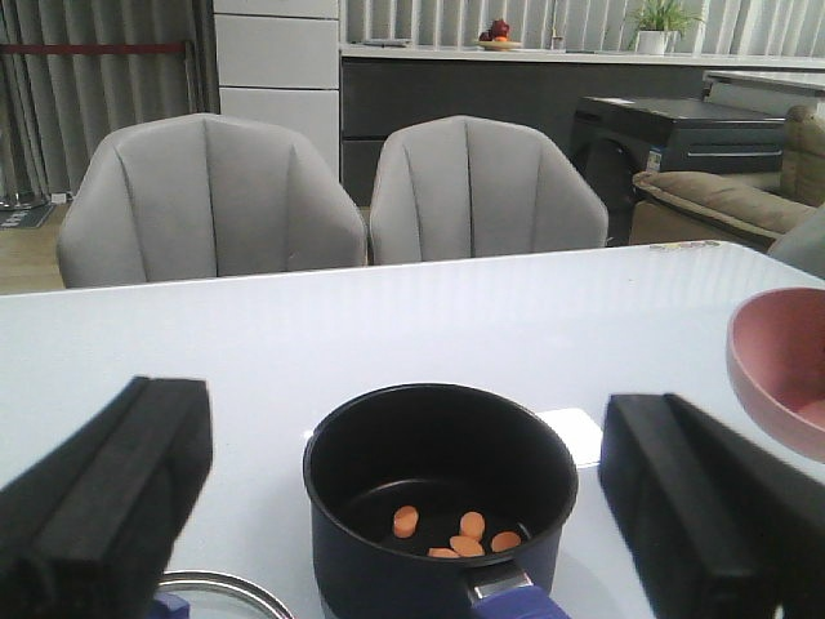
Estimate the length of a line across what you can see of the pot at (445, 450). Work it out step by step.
Actual size: about 14.9 cm
Edge pixels: (311, 501), (574, 501)
Apparent size = 574 - 311 = 263 px
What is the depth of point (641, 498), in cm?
9.0
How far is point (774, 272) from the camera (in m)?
0.984
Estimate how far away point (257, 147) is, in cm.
113.7
